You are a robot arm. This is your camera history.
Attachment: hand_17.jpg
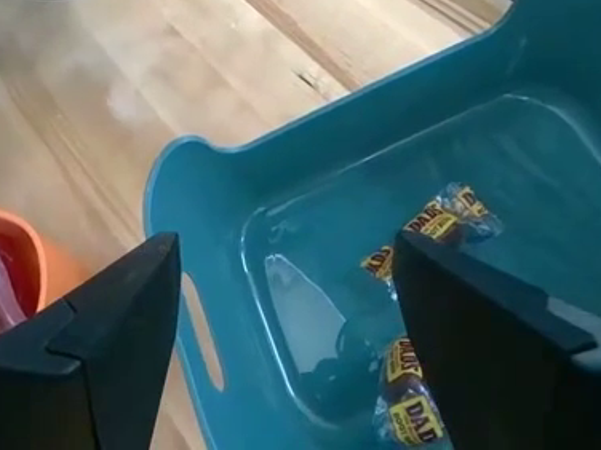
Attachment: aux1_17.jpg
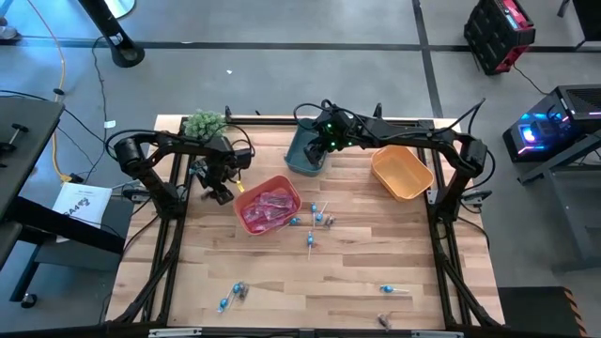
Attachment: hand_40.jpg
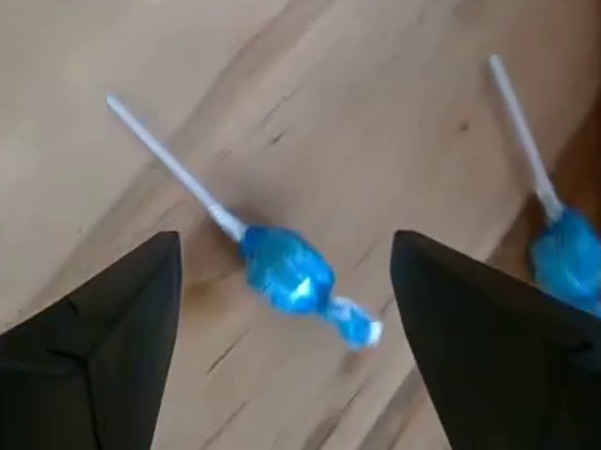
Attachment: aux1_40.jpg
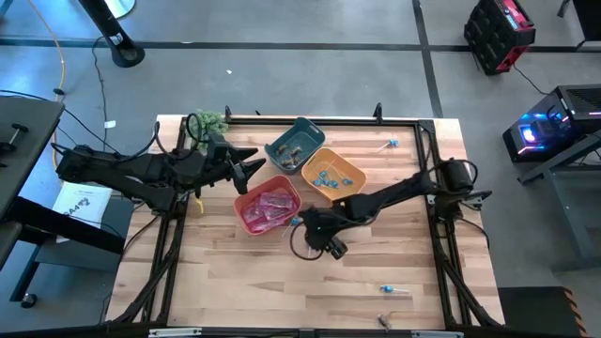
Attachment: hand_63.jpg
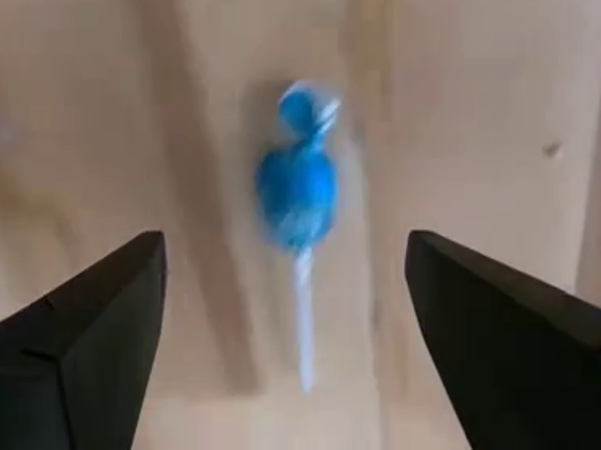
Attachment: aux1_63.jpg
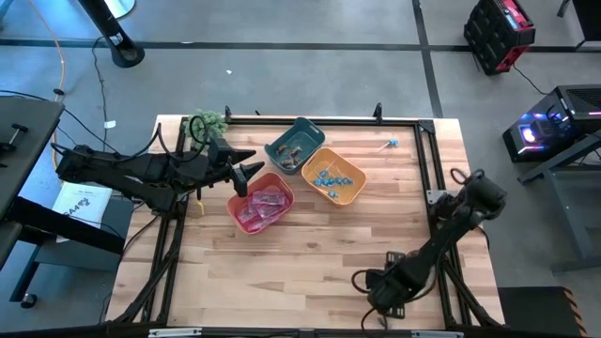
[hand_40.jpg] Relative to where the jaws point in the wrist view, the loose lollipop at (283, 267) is 15 mm down.
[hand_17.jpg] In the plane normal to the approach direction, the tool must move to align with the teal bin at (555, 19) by 115 mm right and 37 mm up.
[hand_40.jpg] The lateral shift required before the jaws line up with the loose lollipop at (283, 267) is 1 mm left.
